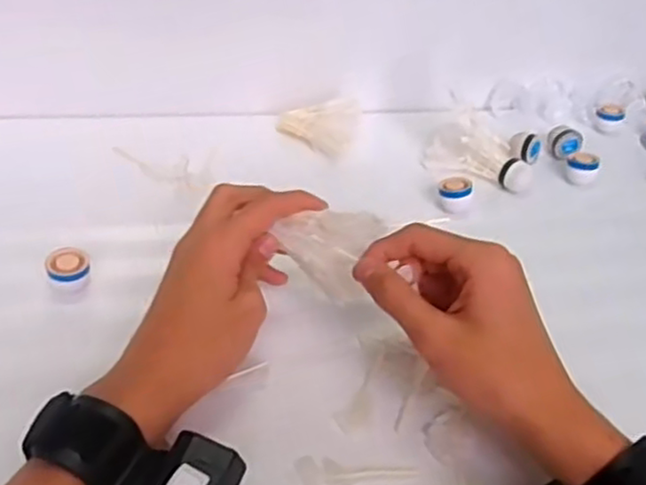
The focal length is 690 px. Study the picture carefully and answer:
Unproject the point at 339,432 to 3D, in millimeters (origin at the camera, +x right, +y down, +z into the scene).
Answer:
(9, 106, 390)

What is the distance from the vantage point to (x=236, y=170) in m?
0.579

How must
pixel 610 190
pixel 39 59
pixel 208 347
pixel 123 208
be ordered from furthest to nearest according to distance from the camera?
pixel 39 59
pixel 610 190
pixel 123 208
pixel 208 347

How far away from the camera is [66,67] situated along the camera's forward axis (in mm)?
750

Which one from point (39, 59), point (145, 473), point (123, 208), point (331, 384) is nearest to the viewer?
point (145, 473)

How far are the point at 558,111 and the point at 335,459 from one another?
0.448 meters

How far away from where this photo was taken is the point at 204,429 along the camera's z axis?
38.3 cm

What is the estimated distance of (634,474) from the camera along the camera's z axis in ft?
1.056

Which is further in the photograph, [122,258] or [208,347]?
[122,258]

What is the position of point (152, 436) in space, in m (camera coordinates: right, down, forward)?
(-0.083, 0.095, 0.339)

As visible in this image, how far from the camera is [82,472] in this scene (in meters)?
0.306

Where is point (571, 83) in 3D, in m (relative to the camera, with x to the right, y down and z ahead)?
(0.248, -0.158, 0.693)

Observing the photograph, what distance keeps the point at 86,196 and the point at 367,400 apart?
283mm

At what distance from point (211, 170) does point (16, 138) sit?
6.76 inches

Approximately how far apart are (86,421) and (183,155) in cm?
31.2

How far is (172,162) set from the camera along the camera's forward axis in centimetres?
57.6

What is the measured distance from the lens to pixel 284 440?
382 millimetres

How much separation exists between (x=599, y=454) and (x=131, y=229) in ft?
1.131

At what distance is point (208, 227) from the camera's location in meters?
0.402

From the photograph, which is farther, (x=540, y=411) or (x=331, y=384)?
(x=331, y=384)

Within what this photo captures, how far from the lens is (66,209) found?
0.532 m

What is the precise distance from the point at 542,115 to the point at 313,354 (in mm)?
385

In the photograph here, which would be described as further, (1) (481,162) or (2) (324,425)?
(1) (481,162)
